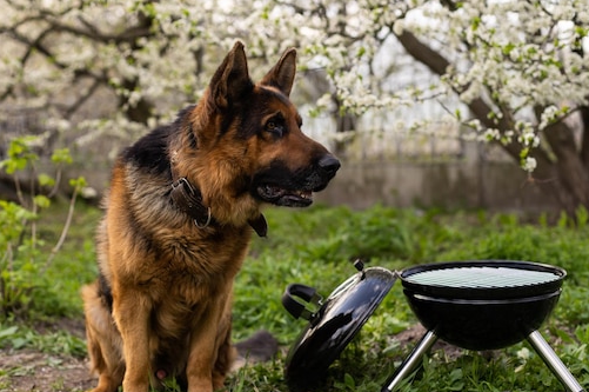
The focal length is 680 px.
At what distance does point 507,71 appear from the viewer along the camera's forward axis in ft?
16.8

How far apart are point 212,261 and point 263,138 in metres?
0.66

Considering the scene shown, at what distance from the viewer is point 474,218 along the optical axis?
9355mm

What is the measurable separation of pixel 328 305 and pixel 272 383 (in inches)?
26.0

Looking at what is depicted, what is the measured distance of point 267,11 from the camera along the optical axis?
555 cm

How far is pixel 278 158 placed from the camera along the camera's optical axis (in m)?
3.13

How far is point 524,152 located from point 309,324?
6.60ft

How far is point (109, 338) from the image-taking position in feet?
12.2

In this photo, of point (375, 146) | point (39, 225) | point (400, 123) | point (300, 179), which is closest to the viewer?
point (300, 179)

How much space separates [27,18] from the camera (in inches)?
368

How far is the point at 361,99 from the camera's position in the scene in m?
5.00

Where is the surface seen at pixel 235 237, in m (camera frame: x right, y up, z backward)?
(-0.29, -0.20, -3.37)

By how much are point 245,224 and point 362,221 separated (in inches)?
146

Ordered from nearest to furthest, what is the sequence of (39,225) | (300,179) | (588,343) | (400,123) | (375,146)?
(300,179), (588,343), (400,123), (39,225), (375,146)

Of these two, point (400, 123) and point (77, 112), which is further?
point (77, 112)

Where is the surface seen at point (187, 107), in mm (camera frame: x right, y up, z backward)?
(-546, 450, -3469)

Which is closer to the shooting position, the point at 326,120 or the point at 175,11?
the point at 175,11

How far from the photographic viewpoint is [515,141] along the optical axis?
268 inches

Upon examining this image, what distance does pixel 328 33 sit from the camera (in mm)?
6417

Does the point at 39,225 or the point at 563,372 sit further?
the point at 39,225

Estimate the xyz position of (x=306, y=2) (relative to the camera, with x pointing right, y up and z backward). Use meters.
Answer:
(0.12, 1.95, -6.88)

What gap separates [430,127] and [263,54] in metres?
1.84

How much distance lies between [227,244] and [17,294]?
7.91ft
